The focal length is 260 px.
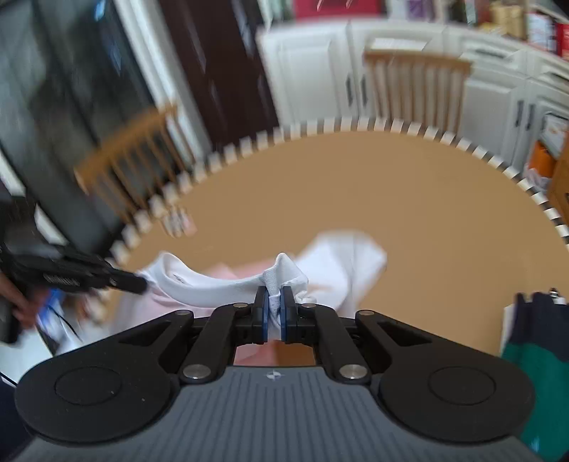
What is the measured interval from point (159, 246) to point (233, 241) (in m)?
0.151

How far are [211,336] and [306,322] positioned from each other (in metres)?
0.038

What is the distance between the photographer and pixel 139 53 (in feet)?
5.100

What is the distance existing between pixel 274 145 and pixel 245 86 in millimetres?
1472

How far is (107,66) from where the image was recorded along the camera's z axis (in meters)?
1.474

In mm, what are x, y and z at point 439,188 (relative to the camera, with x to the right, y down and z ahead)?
(284, -76, 397)

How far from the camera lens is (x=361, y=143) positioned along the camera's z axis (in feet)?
1.763

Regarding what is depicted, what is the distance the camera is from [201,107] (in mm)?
2065

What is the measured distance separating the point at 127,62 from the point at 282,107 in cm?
146.6

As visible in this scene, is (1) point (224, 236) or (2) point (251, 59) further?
(2) point (251, 59)

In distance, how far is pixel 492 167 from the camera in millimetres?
398

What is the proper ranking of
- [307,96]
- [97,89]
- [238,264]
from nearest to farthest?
1. [238,264]
2. [307,96]
3. [97,89]

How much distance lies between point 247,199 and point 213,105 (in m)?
1.878

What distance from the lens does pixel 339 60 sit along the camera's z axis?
3.231 ft

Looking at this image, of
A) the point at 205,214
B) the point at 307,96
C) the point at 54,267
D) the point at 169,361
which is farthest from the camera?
the point at 307,96

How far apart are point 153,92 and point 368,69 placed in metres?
1.727

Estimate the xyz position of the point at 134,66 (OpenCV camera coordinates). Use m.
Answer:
(-1.156, -1.359, 1.645)

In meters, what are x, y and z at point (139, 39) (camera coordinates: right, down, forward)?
(-1.078, -1.519, 1.477)

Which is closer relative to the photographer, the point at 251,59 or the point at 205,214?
the point at 205,214

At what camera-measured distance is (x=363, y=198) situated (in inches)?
16.51

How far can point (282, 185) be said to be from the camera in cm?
49.1

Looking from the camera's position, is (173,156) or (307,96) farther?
(173,156)

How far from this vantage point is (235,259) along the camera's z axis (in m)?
0.392
